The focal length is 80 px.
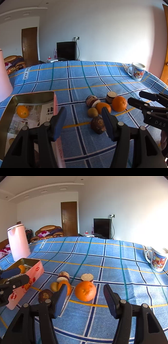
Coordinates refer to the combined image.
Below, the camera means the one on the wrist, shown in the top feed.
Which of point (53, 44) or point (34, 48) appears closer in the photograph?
point (53, 44)

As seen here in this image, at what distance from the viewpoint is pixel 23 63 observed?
7.793 ft

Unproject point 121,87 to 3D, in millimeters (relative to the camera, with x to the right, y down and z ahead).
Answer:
(168, 16, 324)

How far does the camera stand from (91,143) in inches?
5.02

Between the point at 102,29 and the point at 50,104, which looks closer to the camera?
the point at 50,104

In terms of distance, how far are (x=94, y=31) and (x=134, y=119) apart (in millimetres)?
1537

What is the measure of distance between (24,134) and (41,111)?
159mm

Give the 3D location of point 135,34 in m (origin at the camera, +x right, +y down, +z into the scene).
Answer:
(0.748, -0.741, 0.809)

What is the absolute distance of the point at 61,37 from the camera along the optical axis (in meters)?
1.926

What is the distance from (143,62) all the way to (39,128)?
129.7cm

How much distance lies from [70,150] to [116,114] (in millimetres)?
154

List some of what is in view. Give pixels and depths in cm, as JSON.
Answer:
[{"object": "kiwi", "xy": [92, 112], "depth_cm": 18.3}, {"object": "pink tin box", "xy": [55, 103], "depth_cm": 17.0}, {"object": "dark brown fruit", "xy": [98, 125], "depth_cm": 14.5}, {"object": "orange", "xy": [22, 111], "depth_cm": 14.8}]

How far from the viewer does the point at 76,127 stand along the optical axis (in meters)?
0.161

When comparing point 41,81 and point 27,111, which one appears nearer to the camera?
point 27,111

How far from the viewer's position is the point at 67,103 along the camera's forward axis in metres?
0.230

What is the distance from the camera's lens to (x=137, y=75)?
1.327 feet

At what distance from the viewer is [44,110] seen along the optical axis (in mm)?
194

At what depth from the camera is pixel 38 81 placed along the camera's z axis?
330 millimetres
